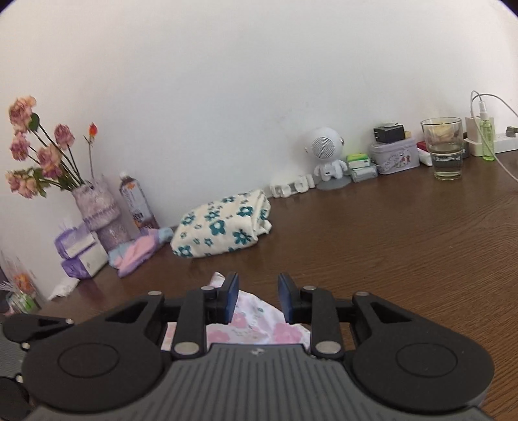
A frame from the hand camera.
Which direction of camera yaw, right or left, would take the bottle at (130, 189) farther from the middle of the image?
right
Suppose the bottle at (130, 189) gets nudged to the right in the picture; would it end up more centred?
yes
